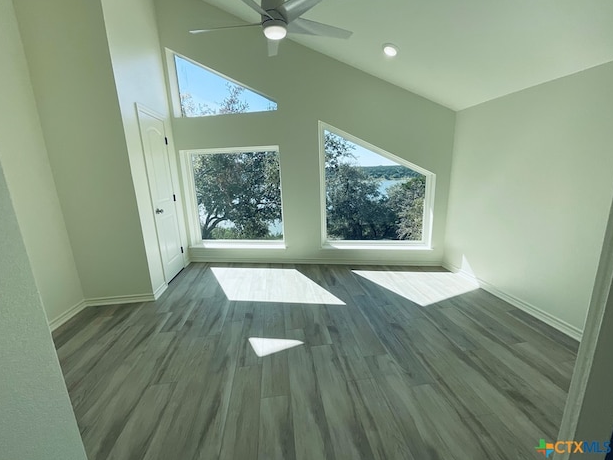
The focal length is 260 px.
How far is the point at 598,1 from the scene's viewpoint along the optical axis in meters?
1.44

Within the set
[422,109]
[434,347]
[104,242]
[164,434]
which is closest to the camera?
[164,434]

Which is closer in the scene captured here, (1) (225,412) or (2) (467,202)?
(1) (225,412)

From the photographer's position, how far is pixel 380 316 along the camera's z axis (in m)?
2.57

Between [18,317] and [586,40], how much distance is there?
3.08 metres

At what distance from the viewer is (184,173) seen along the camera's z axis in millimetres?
3911

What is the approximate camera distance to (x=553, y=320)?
234 centimetres

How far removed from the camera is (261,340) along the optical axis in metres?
2.25

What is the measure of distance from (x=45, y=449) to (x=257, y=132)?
3563 millimetres

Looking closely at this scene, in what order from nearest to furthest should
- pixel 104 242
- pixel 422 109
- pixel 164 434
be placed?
1. pixel 164 434
2. pixel 104 242
3. pixel 422 109

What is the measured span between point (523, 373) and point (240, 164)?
3835mm

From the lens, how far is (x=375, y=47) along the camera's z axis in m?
2.72

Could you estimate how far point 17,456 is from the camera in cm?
58

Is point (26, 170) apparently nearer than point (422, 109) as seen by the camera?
Yes

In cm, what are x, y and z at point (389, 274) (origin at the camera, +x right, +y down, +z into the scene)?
(113, 61, 358)

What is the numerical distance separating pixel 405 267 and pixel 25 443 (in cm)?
382

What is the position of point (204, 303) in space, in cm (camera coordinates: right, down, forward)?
(-113, 81, 290)

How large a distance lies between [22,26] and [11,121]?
2.90 ft

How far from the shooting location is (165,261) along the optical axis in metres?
3.38

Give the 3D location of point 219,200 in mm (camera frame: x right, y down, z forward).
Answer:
(-1376, -467, 4133)

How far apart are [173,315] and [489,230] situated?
3.55 meters

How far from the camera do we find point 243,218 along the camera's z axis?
4162 mm

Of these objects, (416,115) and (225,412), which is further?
(416,115)
